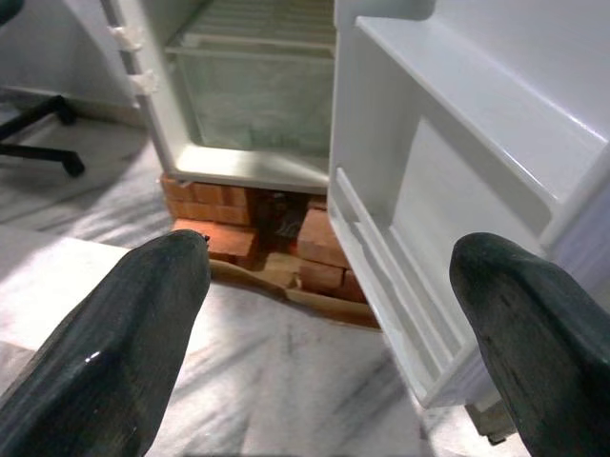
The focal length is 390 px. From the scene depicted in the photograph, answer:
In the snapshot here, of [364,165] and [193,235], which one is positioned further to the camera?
[364,165]

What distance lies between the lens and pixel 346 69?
1.513 ft

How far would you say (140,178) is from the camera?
1.140 meters

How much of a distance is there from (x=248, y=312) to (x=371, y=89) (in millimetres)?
578

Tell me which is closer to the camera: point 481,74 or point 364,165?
point 481,74

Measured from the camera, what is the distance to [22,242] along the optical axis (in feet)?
3.241

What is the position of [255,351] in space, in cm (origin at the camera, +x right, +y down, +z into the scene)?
(-10.9, 25.9, 81.1)

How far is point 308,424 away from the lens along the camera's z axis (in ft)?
2.362

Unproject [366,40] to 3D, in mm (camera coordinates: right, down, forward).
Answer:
(66, -212, 432)

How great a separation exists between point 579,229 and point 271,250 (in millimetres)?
791

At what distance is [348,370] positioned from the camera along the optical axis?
78.5 centimetres

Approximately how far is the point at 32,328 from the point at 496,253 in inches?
39.98

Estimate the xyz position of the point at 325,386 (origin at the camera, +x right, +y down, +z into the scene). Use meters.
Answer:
(0.035, 0.313, 0.765)

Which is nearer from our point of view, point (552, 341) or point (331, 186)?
point (552, 341)

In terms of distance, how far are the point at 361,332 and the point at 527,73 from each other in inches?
25.08

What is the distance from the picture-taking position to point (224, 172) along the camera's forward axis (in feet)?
2.673

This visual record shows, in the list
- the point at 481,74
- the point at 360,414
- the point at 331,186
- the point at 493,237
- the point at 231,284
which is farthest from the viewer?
the point at 231,284

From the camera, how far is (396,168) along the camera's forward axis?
524 millimetres

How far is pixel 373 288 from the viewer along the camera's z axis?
527mm

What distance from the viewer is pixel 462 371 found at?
35.8cm

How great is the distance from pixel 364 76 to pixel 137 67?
408 mm

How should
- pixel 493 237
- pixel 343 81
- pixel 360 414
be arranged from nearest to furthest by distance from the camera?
pixel 493 237
pixel 343 81
pixel 360 414

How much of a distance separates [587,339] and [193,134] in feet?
2.852
